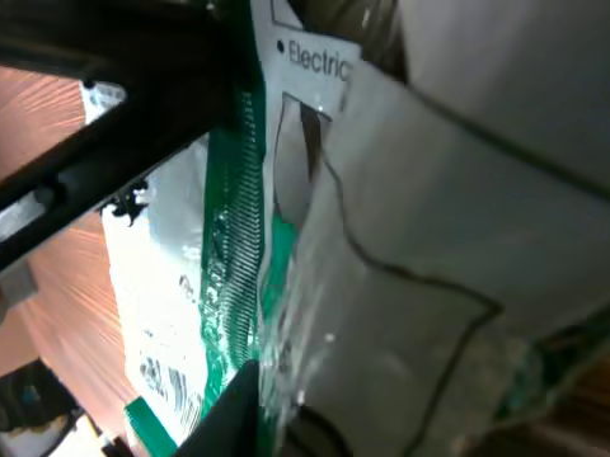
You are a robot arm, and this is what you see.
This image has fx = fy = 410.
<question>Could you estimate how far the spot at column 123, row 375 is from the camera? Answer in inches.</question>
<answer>10.8in</answer>
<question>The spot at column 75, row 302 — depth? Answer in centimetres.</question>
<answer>28.7cm</answer>
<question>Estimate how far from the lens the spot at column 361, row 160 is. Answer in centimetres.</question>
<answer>6.1cm</answer>
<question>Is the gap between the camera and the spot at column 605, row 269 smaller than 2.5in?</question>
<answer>yes</answer>
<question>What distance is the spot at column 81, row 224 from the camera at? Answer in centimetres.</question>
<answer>19.3cm</answer>
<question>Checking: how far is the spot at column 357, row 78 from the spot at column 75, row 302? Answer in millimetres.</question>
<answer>293mm</answer>
